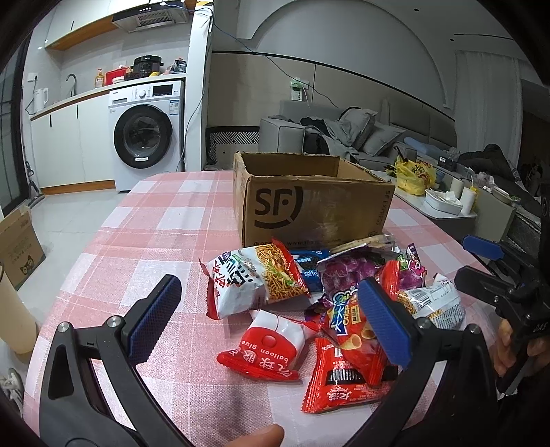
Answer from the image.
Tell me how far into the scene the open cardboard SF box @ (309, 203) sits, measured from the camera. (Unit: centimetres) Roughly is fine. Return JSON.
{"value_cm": 29}
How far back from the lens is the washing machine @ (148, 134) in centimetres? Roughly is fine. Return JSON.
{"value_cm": 166}
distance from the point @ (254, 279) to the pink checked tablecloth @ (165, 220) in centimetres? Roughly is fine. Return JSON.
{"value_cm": 25}
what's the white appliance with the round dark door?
a front-loading washing machine
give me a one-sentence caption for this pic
Gripper fingers reach toward a pile of colourful packets on a checked table in a home interior.
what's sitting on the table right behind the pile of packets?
It's an open brown cardboard box.
